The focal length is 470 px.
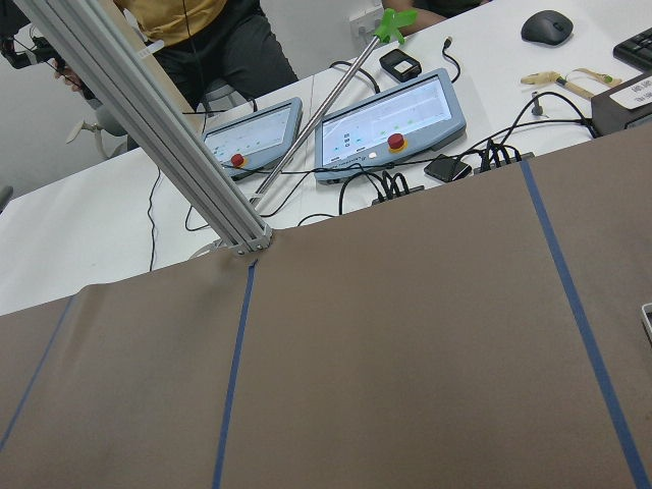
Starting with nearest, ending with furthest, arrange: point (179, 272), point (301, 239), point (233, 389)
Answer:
point (233, 389) < point (301, 239) < point (179, 272)

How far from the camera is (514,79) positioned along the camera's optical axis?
894mm

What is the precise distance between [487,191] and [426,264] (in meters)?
0.13

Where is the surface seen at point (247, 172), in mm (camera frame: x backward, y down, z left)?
(-1049, -157, 179)

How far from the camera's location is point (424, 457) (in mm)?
434

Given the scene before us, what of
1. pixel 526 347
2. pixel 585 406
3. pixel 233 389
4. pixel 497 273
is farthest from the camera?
pixel 233 389

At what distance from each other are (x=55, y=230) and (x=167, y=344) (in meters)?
0.87

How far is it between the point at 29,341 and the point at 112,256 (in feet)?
1.03

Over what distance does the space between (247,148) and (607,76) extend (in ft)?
2.41

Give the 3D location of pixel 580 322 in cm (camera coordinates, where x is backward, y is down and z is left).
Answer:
(-45.1, 7.6, -24.2)

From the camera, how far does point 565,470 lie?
1.251 ft

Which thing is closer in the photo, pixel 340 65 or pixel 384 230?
pixel 384 230

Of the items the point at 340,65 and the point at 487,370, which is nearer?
the point at 487,370

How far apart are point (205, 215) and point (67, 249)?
0.76 meters

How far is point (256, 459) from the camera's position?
50.3cm

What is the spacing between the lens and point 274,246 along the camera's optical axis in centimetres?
71.1

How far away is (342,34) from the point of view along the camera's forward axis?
7.904 feet

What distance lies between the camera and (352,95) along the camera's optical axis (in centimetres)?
111.1

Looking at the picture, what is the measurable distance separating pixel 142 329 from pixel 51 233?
80.1 centimetres

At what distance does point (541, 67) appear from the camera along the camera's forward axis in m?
0.88

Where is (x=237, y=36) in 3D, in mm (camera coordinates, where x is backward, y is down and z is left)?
(-1489, -654, 282)

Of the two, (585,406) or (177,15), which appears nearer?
(585,406)

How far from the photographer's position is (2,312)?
1161 millimetres
